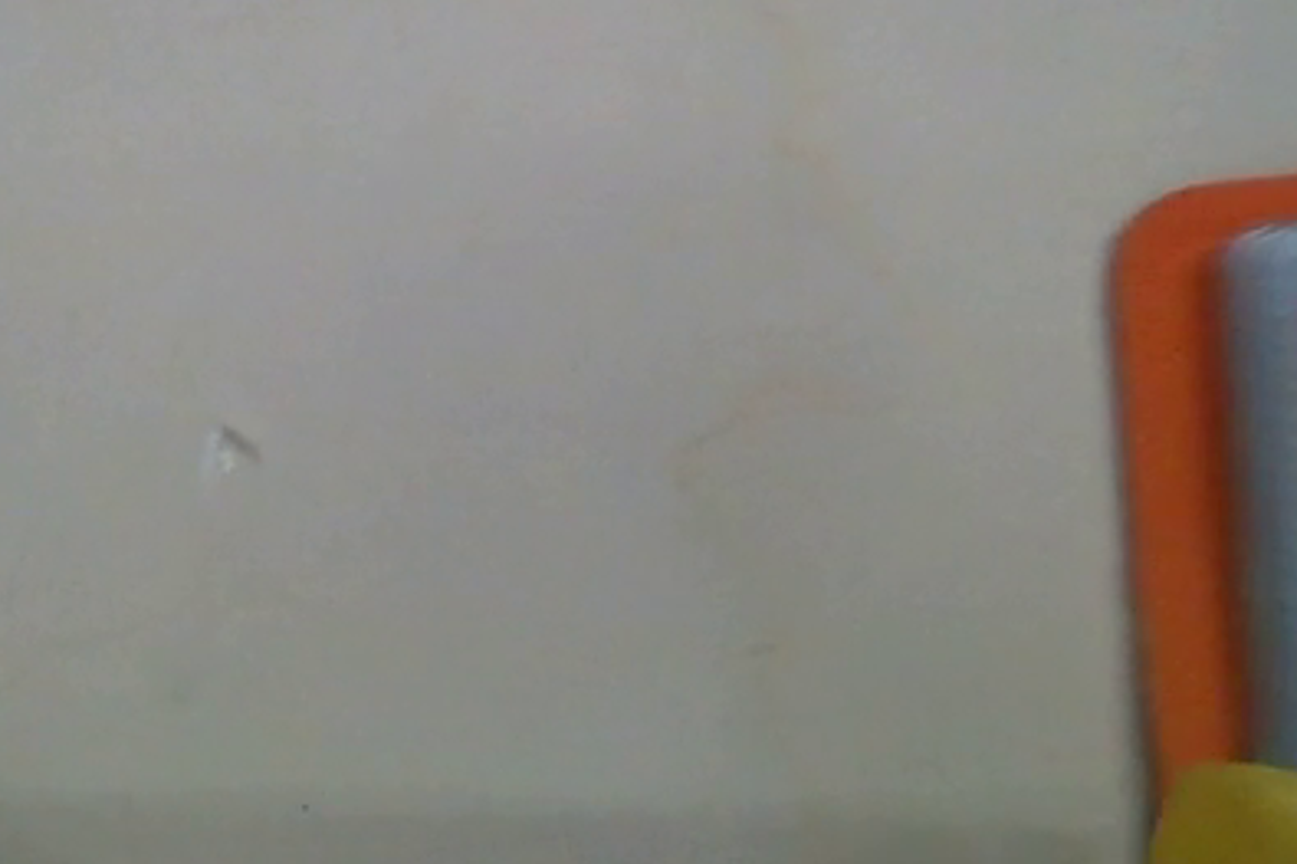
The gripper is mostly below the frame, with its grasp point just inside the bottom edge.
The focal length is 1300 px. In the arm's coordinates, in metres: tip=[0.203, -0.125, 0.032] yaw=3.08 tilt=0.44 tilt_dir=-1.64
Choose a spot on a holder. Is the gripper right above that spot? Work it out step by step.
Holder: pixel (1170, 494)
Where the gripper would land: (501, 750)
Gap right in the picture ≈ 0.059 m
Gap up in the picture ≈ 0.022 m
Picture right, in the arm's axes = (cos(yaw), sin(yaw)) = (cos(3.08), sin(3.08)) = (-0.998, 0.062)
Picture up, in the arm's axes = (-sin(yaw), cos(yaw)) = (-0.062, -0.998)
Move = gap right × picture right + gap up × picture up = 0.059 × (-0.998, 0.062) + 0.022 × (-0.062, -0.998) = (-0.060, -0.018) m
New position = tip + move = (0.203, -0.125) + (-0.060, -0.018) = (0.143, -0.143) m
Length of the move = √((-0.060)² + (-0.018)²) = 0.063 m
Lined up (within 0.02 m)? 0.063 ≥ 0.02, so no
